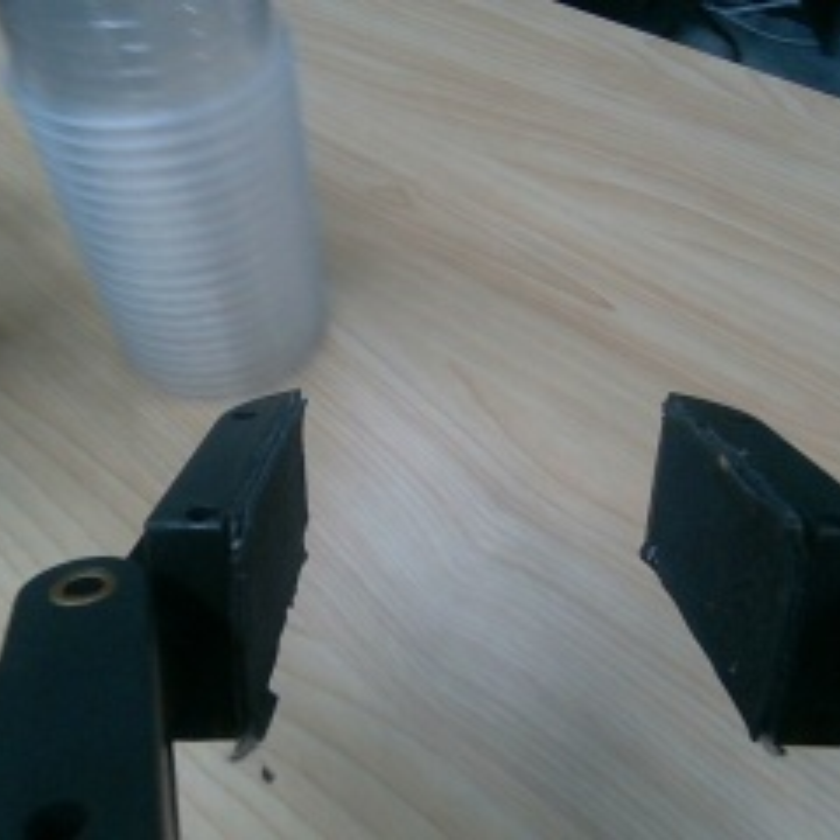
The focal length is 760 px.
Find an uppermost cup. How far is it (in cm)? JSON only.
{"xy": [110, 57], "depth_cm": 16.1}
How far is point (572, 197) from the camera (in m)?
0.307
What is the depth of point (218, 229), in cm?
19.6
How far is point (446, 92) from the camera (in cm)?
36.0
